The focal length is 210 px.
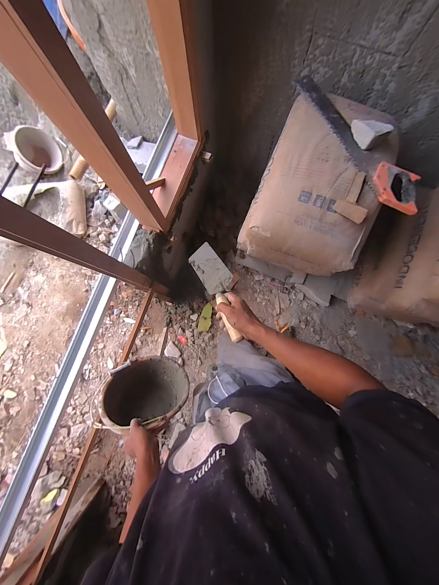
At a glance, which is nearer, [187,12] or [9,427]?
[187,12]

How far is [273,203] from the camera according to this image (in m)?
0.664

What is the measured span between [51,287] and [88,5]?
56.18 inches

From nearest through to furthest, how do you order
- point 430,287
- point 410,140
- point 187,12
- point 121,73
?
point 187,12, point 430,287, point 410,140, point 121,73

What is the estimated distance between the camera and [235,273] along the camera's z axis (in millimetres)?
1408

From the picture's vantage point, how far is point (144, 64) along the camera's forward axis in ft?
3.107

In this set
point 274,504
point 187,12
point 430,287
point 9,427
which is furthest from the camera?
point 9,427

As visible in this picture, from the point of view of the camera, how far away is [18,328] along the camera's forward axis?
56.50 inches

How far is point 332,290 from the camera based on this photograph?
4.265 ft

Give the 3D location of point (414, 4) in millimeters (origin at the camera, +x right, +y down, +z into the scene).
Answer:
(504, -745, 547)

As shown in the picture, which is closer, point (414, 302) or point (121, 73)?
point (414, 302)

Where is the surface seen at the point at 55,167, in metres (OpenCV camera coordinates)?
(-1.241, -0.948, 1.600)

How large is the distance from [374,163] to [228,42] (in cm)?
69.5

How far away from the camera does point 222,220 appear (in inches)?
54.98

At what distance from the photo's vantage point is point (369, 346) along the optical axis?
1394 millimetres

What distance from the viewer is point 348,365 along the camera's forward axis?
387 millimetres

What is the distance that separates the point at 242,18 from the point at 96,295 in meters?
1.113

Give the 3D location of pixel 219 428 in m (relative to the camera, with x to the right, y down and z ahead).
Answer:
(0.000, 0.207, 0.324)

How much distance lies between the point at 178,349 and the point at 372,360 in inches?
50.14

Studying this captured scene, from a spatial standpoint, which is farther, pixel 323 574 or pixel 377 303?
pixel 377 303

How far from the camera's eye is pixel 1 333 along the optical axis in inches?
57.19

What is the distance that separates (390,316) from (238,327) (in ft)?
4.659

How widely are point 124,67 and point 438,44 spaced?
1.192 metres
